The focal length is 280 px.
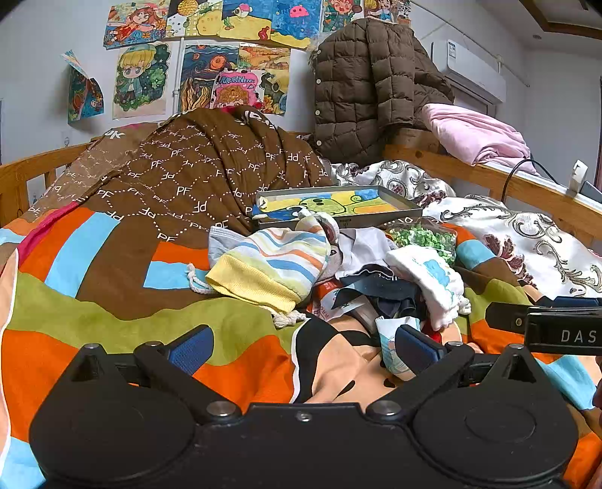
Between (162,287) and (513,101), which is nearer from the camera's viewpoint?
(162,287)

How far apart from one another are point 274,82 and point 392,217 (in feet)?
3.464

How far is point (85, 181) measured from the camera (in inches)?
20.53

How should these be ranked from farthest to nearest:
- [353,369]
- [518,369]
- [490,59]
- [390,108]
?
[490,59]
[390,108]
[353,369]
[518,369]

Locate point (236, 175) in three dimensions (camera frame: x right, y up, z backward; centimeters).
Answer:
(-18.2, 22.9, -71.8)

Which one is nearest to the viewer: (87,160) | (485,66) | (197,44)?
(87,160)

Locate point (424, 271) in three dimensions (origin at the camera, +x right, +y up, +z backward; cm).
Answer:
(14.7, -1.3, -32.3)

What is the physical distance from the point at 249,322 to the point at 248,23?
1434mm

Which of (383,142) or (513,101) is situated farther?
(513,101)

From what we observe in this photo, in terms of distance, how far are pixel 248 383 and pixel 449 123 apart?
0.849 m

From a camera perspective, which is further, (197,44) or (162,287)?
(197,44)

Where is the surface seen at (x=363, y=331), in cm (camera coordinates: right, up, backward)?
(6.9, -8.3, -32.2)

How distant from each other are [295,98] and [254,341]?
1362mm

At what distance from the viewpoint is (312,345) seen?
0.257 m

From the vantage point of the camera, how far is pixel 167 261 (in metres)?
0.380

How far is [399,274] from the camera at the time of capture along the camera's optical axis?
34.1 cm

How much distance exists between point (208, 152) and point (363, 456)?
0.832 metres

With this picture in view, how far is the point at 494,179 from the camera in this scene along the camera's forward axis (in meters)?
0.596

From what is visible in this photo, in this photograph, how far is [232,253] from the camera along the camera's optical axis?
1.073 feet

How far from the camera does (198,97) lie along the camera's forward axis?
108.8cm

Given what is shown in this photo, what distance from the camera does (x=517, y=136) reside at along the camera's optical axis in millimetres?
740

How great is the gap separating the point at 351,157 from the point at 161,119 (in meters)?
0.879

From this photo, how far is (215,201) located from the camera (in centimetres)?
59.4
